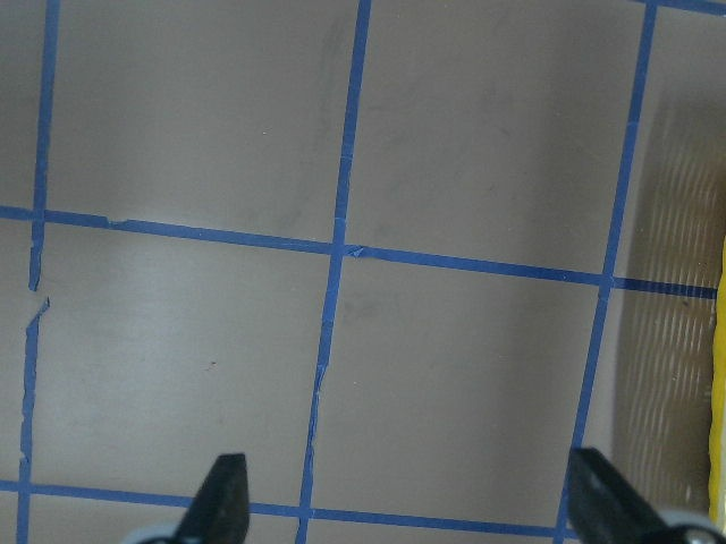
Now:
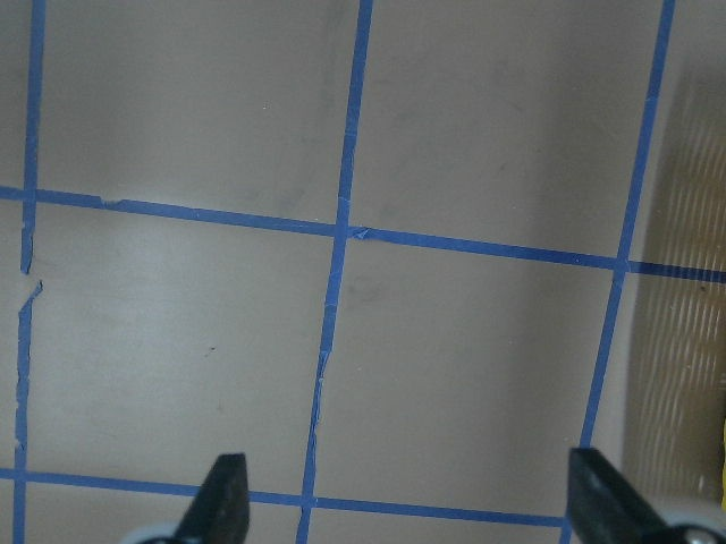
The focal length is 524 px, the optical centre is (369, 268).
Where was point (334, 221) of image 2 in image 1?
[330, 240]
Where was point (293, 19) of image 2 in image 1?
[291, 49]
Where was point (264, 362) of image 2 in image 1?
[263, 375]
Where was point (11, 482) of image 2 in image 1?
[16, 494]
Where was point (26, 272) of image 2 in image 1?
[34, 290]
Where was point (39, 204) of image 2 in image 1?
[47, 224]
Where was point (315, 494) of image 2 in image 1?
[313, 505]
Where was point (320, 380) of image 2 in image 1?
[317, 393]
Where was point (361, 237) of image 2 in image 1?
[356, 255]
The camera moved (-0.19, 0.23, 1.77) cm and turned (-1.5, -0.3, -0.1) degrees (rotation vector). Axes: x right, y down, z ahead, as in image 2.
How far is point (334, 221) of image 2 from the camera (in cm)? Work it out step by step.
In image 1: (330, 240)
Lens distortion: small
With the camera's turn undone = (330, 240) rotated by (1.5, 0.3, 0.1) degrees = (333, 226)
Shift in y = 226 - 221 = 5 px, too small to triangulate
Estimated depth ≈ 42.5 cm
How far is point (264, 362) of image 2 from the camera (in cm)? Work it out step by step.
In image 1: (263, 375)
Lens distortion: small
With the camera's turn undone = (263, 375) rotated by (1.5, 0.3, 0.1) degrees = (266, 360)
Shift in x = 266 - 264 = 2 px, too small to triangulate
Estimated depth ≈ 44.0 cm
